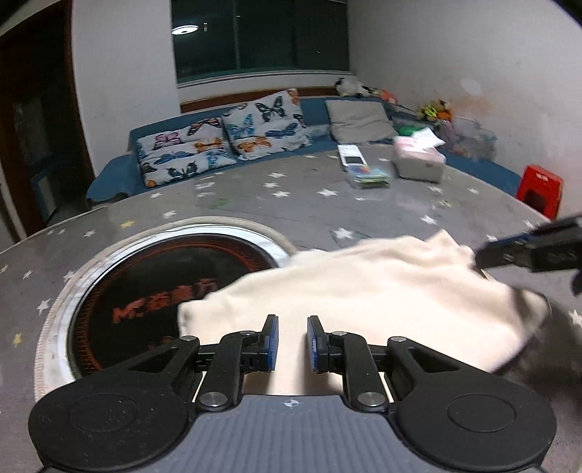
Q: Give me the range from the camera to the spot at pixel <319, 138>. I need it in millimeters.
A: Relative to the camera, the spot at pixel <319, 138> sits at a depth of 2126 millimeters.
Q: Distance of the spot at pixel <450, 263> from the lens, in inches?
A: The z-distance from the camera to the spot at pixel <450, 263> is 8.5 inches.
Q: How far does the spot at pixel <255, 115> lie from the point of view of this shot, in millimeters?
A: In camera coordinates, the spot at pixel <255, 115> has a depth of 1782 millimeters.
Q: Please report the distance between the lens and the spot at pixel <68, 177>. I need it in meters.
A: The range from the camera to the spot at pixel <68, 177> is 2.378 meters.
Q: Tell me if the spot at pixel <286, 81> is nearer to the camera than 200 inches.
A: yes
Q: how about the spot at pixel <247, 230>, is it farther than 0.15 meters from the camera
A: yes
